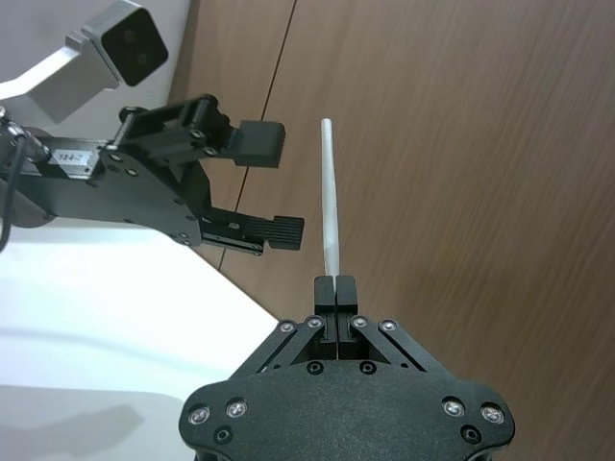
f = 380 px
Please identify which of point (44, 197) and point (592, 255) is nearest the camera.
That would be point (44, 197).
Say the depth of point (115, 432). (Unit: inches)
13.7 inches from the camera.
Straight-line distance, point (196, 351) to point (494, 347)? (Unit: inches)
About 14.4 inches, straight-line.
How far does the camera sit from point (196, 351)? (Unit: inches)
19.8 inches from the camera.
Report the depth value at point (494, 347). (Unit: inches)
I'd say 15.8 inches.
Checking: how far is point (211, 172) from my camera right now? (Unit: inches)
It's roughly 34.0 inches from the lens.
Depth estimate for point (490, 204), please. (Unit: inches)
About 16.4 inches.
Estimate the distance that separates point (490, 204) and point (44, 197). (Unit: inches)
Looks like 16.0 inches.
